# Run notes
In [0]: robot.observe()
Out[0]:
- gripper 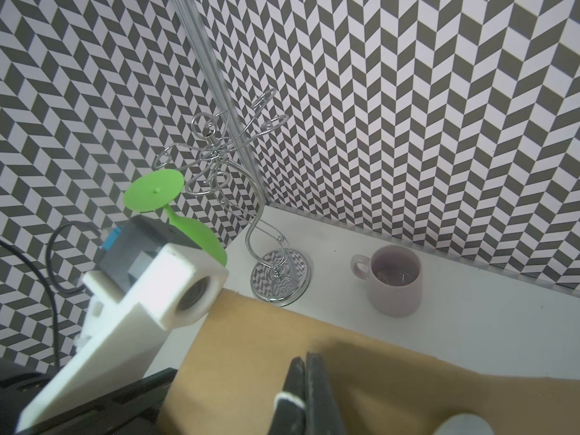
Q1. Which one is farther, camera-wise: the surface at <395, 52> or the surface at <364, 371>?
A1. The surface at <395, 52>, it's more distant.

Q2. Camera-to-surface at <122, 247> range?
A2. Roughly 10.4cm.

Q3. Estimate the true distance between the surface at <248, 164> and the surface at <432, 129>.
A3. 48.3cm or so.

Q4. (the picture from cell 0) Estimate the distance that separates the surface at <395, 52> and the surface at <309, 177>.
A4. Just about 32.0cm.

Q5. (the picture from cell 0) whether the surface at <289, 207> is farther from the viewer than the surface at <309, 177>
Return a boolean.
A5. true

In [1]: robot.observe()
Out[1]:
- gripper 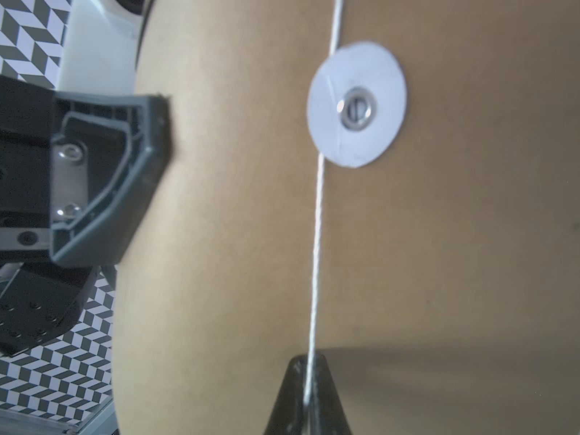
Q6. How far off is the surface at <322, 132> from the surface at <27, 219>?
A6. 12.9cm

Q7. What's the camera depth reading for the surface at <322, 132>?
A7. 6.9cm or so.

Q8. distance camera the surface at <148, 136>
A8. 6.9cm or so.

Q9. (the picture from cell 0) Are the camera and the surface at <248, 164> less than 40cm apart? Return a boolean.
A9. false

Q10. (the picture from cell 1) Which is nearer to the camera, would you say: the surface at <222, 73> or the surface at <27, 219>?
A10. Looks like the surface at <222, 73>.

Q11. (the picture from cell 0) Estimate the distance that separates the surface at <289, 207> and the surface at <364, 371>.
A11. About 69.0cm.

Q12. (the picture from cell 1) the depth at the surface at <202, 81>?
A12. Depth: 6.9cm.

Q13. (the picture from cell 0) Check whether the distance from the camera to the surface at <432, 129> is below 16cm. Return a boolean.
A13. false

